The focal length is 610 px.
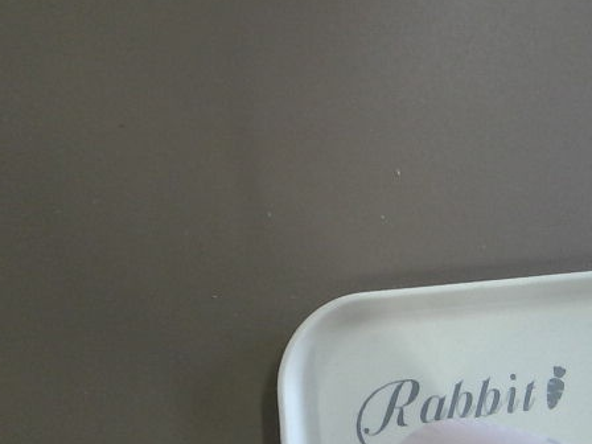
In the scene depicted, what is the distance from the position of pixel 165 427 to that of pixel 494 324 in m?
0.135

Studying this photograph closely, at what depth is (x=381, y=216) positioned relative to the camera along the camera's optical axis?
252 millimetres

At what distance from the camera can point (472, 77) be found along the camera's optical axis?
0.869ft

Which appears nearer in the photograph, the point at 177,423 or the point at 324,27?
the point at 177,423

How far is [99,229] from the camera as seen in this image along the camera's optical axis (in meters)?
0.245

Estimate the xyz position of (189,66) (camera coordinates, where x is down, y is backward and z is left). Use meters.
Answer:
(-0.063, -0.258, 0.043)

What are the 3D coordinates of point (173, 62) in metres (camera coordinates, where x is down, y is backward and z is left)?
(-0.065, -0.258, 0.050)

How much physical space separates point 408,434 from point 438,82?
147 millimetres

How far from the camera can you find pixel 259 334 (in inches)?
9.47

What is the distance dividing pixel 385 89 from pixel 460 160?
1.73 inches

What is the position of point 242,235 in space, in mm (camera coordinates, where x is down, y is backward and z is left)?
(6, -247, 21)

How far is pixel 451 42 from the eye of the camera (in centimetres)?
26.7

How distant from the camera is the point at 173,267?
0.799ft

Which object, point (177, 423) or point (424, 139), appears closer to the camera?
point (177, 423)

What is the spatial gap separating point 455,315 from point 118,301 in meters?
0.133

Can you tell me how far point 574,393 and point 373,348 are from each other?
0.279 ft

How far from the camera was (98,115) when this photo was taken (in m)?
0.253

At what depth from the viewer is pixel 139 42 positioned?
259mm

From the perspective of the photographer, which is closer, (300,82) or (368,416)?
(368,416)

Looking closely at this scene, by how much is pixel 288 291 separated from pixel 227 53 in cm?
10.2

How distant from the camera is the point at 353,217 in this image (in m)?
0.251
